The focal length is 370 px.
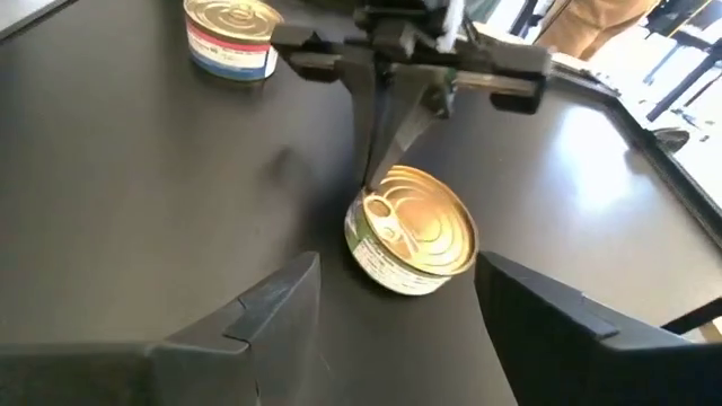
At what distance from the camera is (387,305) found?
23.0 cm

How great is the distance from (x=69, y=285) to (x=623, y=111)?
74.7 cm

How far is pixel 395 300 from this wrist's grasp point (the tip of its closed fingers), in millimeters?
133

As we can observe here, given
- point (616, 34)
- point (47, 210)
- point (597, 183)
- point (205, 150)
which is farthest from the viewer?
point (616, 34)

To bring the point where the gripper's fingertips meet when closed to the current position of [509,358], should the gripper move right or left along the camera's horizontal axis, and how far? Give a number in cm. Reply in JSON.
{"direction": "right", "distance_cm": 2.3}

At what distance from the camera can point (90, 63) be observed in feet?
0.955

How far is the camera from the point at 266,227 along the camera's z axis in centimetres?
24.0

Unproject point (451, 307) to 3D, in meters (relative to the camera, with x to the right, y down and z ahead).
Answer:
(0.057, 0.070, 0.245)

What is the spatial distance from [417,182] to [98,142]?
21.8 centimetres

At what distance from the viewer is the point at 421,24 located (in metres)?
0.220

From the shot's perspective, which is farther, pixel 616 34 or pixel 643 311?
pixel 616 34

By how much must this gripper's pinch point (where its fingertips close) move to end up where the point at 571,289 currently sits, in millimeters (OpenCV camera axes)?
(33, 0, -32)

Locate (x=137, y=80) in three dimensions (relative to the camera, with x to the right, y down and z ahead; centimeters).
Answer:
(-18.8, -10.0, 29.6)

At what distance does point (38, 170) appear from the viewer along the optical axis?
0.215 m

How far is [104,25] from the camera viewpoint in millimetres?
331

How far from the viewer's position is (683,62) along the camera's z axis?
10.419ft

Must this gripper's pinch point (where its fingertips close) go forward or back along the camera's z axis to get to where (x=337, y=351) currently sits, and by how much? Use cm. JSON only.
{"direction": "forward", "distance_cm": 9.1}

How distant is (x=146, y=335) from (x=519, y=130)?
446mm

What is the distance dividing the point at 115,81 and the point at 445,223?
27.8 cm

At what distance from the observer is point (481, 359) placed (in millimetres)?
226

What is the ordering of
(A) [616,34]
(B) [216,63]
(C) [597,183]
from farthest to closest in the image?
(A) [616,34], (C) [597,183], (B) [216,63]

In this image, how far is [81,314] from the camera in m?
0.172

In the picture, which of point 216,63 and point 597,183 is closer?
point 216,63

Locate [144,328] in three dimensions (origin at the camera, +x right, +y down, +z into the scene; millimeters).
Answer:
(-109, 61, 177)

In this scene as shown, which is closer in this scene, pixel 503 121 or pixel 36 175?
pixel 36 175

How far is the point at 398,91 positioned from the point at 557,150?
322 millimetres

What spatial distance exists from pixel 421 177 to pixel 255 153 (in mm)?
129
